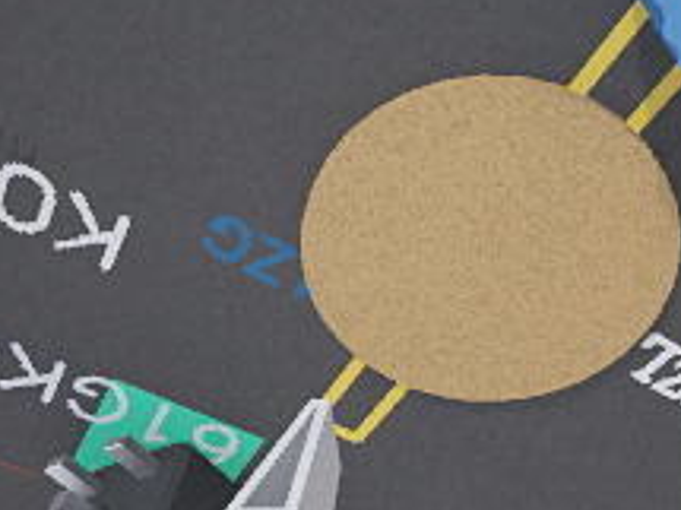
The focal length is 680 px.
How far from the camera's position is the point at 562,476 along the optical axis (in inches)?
7.91

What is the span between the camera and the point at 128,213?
0.559 ft

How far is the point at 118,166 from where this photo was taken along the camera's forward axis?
164 millimetres

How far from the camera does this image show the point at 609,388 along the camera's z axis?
0.582 ft

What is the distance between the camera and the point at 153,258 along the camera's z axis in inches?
6.95

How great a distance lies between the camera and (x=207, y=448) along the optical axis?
0.215m

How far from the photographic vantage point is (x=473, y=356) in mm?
173

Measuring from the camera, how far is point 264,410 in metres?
0.202

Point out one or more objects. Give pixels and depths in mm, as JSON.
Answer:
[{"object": "coaster", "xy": [489, 239], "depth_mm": 153}]
